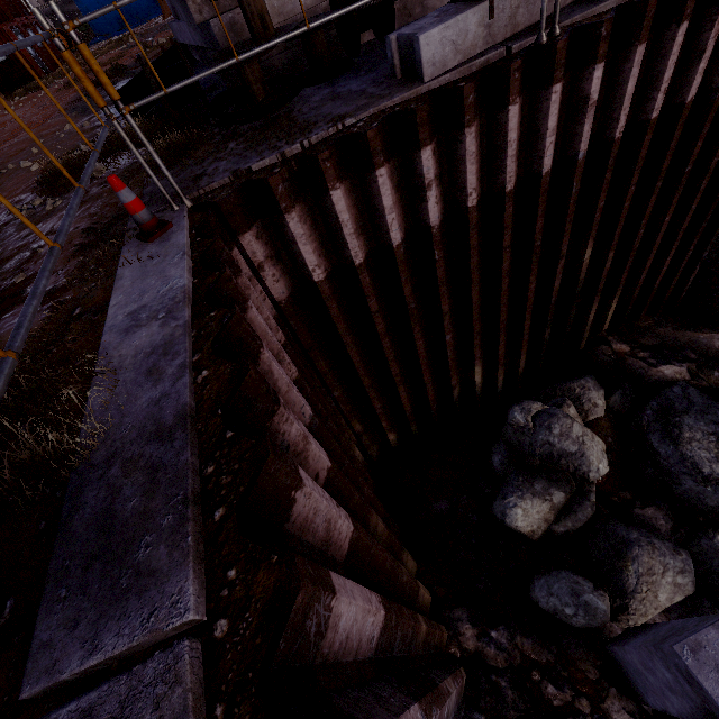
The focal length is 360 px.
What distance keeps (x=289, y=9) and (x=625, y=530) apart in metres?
8.61

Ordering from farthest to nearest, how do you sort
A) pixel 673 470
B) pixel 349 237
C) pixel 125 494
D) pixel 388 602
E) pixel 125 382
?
pixel 673 470, pixel 349 237, pixel 388 602, pixel 125 382, pixel 125 494

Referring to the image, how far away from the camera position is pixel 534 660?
5.01 m

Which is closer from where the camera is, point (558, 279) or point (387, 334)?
point (387, 334)

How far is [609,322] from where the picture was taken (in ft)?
25.3

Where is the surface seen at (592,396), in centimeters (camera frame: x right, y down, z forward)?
(425, 67, 655)

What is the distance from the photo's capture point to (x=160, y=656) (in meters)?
1.11

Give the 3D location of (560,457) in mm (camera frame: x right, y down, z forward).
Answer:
(3214, 1575, 5762)

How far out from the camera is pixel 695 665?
2.93 m

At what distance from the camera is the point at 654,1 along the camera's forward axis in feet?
11.3

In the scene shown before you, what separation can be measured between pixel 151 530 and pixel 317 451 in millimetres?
1237

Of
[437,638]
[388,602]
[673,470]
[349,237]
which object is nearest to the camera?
[388,602]

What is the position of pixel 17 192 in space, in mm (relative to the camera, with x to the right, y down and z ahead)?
(-5371, -2619, 5645)

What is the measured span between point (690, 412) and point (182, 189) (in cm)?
840

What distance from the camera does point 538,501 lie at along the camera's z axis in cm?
557

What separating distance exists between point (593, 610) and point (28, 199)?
31.4 ft

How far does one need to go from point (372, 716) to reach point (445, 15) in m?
5.27

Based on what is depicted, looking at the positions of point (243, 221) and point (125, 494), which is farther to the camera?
point (243, 221)

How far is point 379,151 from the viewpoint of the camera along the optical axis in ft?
11.3

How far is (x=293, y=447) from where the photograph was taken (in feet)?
7.33

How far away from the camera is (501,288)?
543cm

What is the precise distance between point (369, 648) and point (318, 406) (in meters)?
2.23

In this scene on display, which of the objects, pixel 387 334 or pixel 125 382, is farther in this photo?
pixel 387 334
